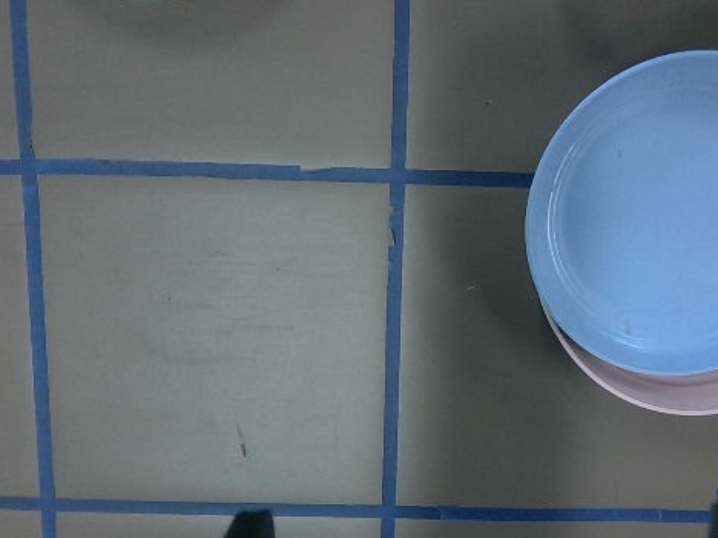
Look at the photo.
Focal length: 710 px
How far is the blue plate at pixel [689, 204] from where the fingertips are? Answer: Looks like 14.4 inches.
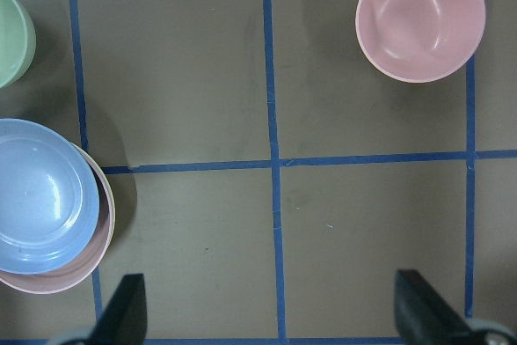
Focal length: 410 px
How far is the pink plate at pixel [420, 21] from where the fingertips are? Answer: Looks like 16.6 inches.
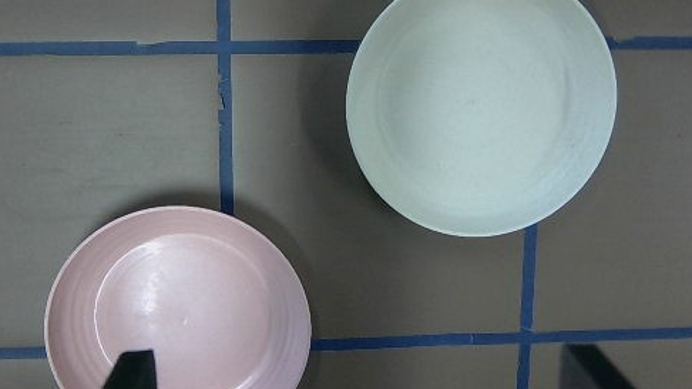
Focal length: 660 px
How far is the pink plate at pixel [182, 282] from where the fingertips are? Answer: Looks like 15.4 inches.
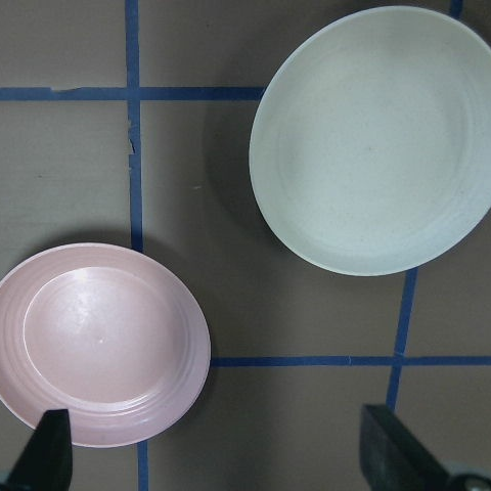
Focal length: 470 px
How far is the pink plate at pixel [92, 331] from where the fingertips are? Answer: Looks like 11.7 inches.
